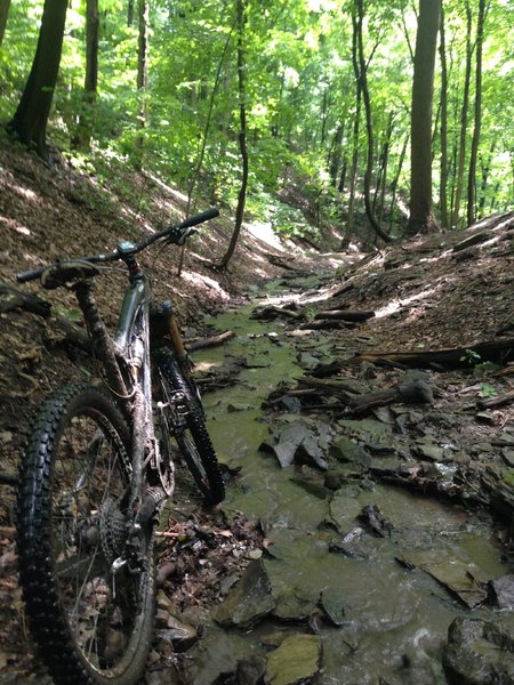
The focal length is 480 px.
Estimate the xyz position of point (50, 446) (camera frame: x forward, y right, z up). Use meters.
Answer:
(1.59, -0.69, -0.35)

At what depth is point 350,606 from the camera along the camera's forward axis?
8.48 ft

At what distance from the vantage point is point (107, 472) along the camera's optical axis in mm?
2260

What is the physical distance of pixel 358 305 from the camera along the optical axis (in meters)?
9.48

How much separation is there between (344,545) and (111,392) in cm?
182

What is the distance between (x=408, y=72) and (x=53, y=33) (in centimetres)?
2210

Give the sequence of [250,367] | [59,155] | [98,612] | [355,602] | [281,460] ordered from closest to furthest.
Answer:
[98,612], [355,602], [281,460], [250,367], [59,155]

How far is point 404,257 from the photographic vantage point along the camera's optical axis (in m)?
10.9

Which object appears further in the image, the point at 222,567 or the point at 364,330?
the point at 364,330

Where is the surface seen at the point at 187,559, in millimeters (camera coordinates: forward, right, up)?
(2873, -417, -1312)

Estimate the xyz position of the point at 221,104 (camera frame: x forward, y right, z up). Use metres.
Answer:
(10.81, -0.82, 5.40)

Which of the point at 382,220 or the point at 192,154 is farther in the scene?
the point at 382,220

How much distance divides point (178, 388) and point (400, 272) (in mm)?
7704

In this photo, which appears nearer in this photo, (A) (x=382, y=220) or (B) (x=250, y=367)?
(B) (x=250, y=367)

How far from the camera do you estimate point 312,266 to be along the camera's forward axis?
19906mm

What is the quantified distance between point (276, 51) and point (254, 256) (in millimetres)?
7169

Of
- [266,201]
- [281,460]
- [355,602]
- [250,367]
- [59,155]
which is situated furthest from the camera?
[266,201]

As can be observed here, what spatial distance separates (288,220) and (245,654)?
24255 mm

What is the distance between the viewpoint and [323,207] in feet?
103

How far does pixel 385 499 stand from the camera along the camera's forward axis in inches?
140

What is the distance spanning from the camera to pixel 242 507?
3.52 metres

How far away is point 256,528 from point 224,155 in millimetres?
10496

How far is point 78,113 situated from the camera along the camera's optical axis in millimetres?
8461
